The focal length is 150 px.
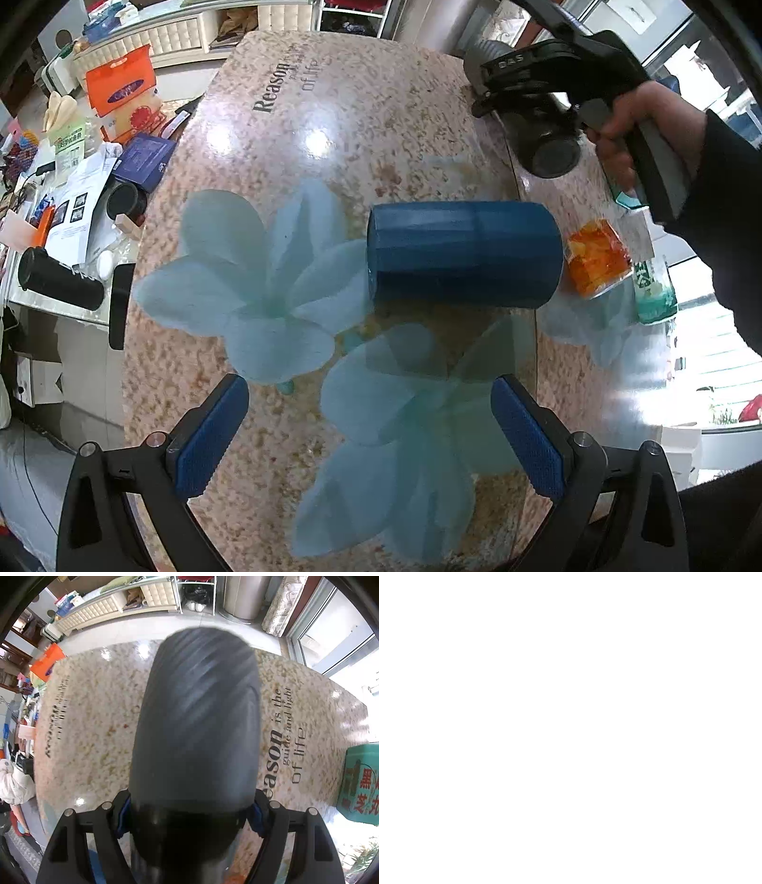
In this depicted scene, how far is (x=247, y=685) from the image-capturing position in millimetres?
83

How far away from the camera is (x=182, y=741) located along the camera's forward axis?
0.079 m

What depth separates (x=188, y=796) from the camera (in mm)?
70

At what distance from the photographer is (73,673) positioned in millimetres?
201

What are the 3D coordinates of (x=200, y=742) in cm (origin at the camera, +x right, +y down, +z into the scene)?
(0.5, 0.3, 7.8)

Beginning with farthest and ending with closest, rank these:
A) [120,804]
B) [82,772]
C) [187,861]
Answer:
[82,772]
[120,804]
[187,861]

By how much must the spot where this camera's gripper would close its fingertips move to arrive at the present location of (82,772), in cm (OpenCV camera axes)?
(-17.6, 2.1, 5.5)

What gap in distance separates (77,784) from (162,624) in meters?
1.303

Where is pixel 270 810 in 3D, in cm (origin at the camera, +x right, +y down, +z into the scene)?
(4.9, 4.5, 7.2)

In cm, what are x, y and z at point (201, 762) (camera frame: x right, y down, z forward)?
(0.6, 1.4, 7.5)

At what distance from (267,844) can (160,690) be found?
0.106 metres

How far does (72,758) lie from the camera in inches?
7.42

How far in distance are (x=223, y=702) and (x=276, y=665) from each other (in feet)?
0.506

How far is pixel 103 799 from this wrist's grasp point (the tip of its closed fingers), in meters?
0.151

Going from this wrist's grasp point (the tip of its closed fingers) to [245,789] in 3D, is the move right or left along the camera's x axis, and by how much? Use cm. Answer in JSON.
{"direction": "right", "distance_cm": 3.2}

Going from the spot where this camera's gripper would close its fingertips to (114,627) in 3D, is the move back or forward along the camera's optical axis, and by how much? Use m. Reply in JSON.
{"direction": "forward", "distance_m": 0.891}

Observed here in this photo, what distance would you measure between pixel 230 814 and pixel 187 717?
0.060 metres

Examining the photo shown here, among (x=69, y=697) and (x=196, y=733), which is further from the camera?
(x=69, y=697)

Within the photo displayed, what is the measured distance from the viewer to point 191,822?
66 mm

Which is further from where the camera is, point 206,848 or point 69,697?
point 69,697

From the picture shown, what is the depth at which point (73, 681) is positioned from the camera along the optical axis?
0.649 feet

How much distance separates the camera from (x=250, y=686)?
0.084 metres

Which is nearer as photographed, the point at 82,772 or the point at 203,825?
the point at 203,825

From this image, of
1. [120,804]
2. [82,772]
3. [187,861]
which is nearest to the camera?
[187,861]

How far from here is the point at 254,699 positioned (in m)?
0.086

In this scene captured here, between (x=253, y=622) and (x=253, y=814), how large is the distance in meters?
1.449

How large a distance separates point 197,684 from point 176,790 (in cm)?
6.0
